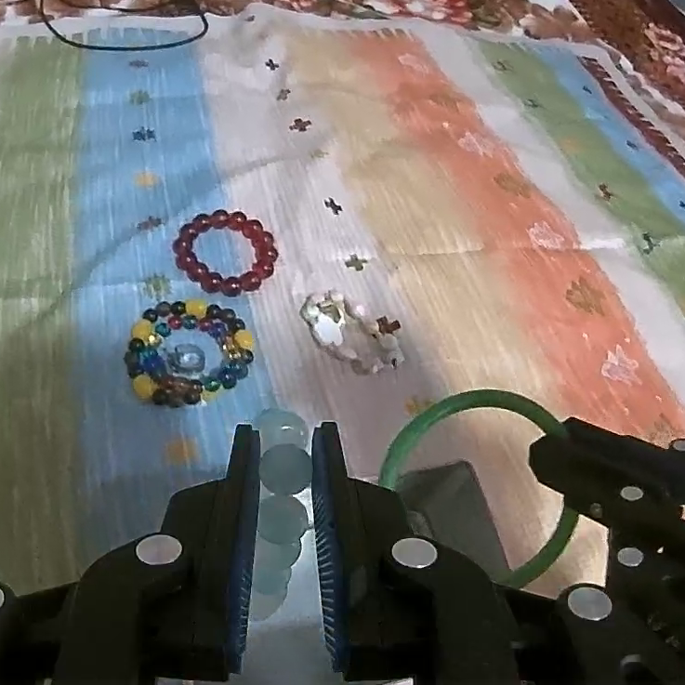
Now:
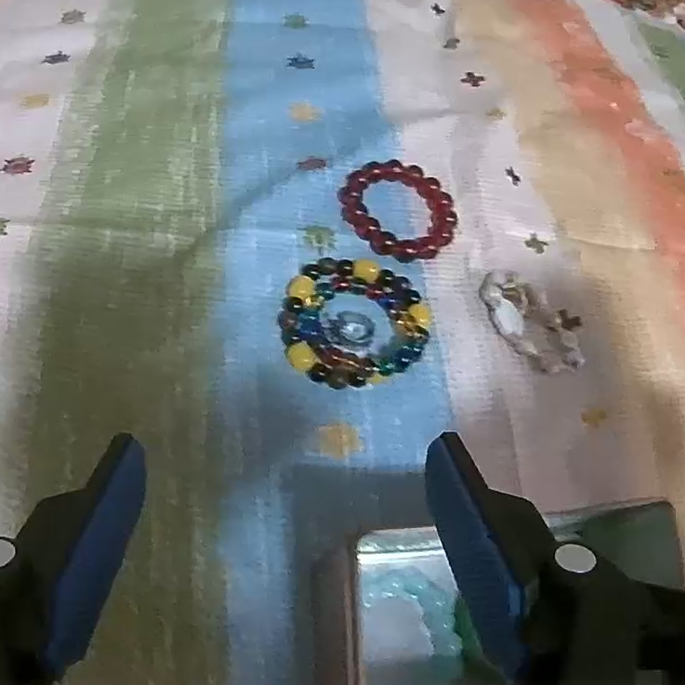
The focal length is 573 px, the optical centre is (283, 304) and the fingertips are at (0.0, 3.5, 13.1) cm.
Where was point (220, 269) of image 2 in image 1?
[75, 322]
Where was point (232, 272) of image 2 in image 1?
[85, 324]
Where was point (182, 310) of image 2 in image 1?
[47, 360]
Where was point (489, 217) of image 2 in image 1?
[309, 246]
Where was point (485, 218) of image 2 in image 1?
[306, 248]
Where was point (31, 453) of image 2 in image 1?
out of view
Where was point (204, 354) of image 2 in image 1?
[66, 394]
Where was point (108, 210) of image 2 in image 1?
out of view
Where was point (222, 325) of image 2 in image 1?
[79, 369]
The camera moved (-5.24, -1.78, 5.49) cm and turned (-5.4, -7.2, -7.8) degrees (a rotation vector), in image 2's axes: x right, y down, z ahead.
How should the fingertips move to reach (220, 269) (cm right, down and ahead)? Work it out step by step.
In image 1: (75, 322)
Lens distortion: too large to triangulate
Depth by eye ≈ 30.6 cm
Right of the camera = (x - centre x) × depth / focal length = (220 - 283) × 30.6 / 573 = -3.4 cm
Down from the camera = (y - centre y) × depth / focal length = (269 - 304) × 30.6 / 573 = -1.9 cm
Offset = (right, down, depth) - fingertips = (-3.4, -1.9, 30.6) - (0.0, 3.5, 13.1) = (-3.4, -5.4, 17.5) cm
Is that point where the fingertips would close? no
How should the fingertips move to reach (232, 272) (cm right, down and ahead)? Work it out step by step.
In image 1: (85, 324)
Lens distortion: too large to triangulate
Depth by eye ≈ 30.6 cm
Right of the camera = (x - centre x) × depth / focal length = (232 - 283) × 30.6 / 573 = -2.7 cm
Down from the camera = (y - centre y) × depth / focal length = (272 - 304) × 30.6 / 573 = -1.7 cm
Offset = (right, down, depth) - fingertips = (-2.7, -1.7, 30.6) - (0.0, 3.5, 13.1) = (-2.7, -5.2, 17.5) cm
Is that point where the fingertips would close? no
